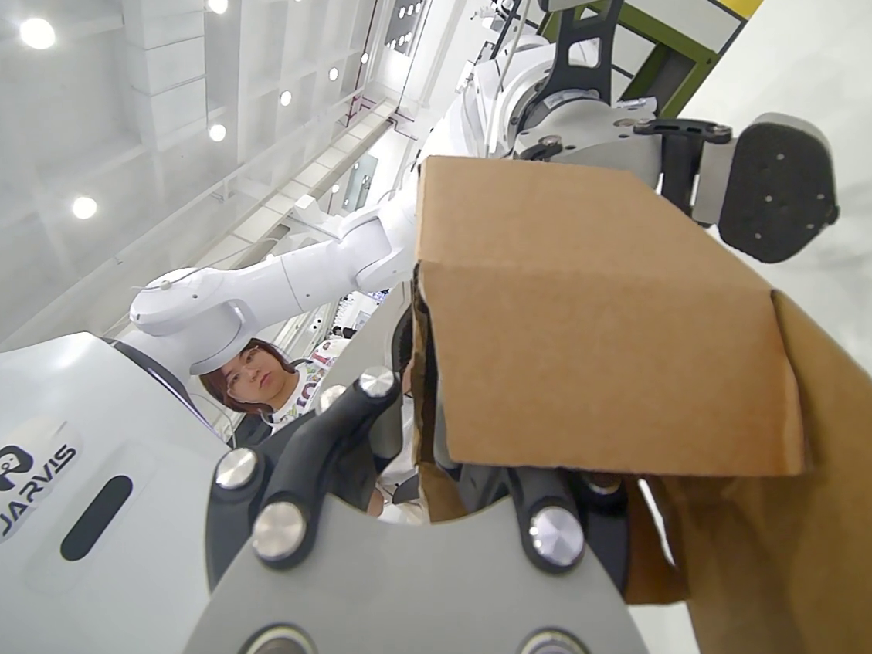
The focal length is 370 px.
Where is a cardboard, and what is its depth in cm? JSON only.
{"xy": [539, 263], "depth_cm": 7.7}
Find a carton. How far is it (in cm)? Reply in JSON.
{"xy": [584, 328], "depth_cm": 7.0}
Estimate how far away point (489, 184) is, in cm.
11.3
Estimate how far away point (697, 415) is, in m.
0.06
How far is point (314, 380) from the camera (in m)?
0.94
